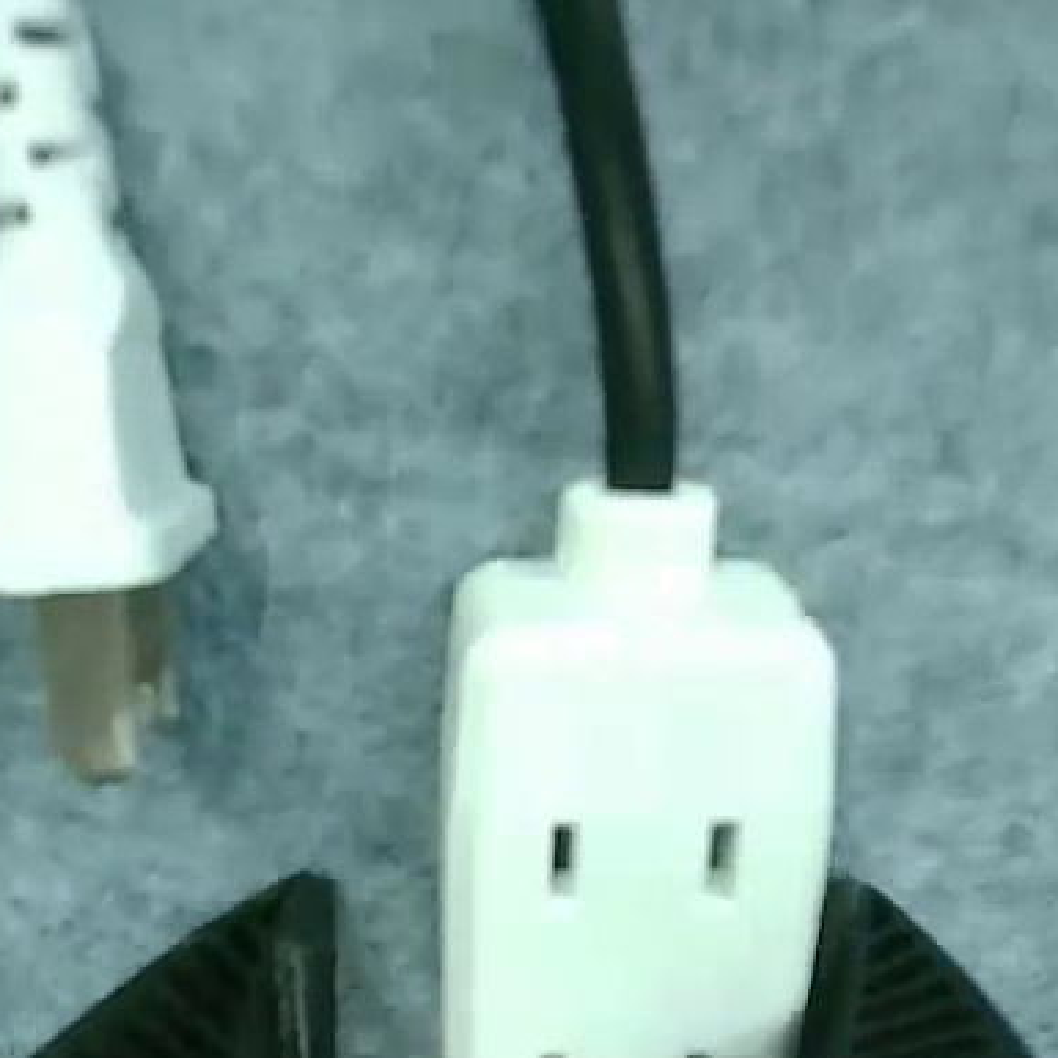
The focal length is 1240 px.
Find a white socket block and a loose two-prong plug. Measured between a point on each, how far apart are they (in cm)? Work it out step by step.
White socket block: at (636, 798), depth ≈ 9.3 cm
Loose two-prong plug: at (78, 454), depth ≈ 8.4 cm
Gap in the image plane ≈ 4.6 cm
Depth gap = 9.3 − 8.4 = 0.9 cm
Distance = √(gap in the image plane² + depth gap²) = √(4.6² + 0.9²) = 4.7 cm
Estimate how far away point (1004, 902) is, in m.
0.124
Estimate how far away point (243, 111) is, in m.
0.094
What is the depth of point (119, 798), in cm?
11.7
